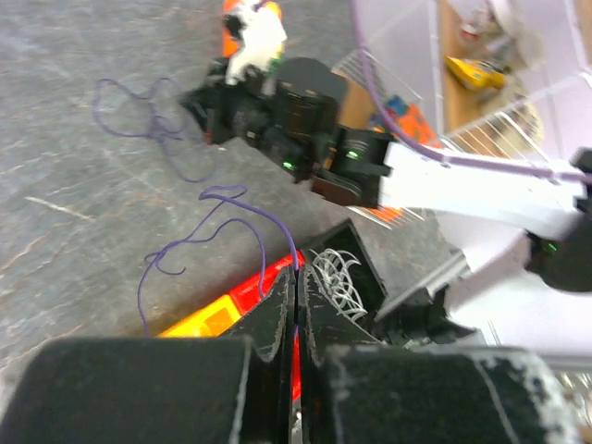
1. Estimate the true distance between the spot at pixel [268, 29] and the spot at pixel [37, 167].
30 centimeters.
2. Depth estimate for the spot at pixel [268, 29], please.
36 centimeters.
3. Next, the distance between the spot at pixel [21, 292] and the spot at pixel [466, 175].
46 centimeters.
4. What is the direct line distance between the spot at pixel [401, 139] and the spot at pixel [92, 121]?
37 centimeters.
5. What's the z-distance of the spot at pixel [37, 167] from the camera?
40 centimeters.
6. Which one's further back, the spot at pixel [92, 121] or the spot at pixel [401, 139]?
The spot at pixel [92, 121].
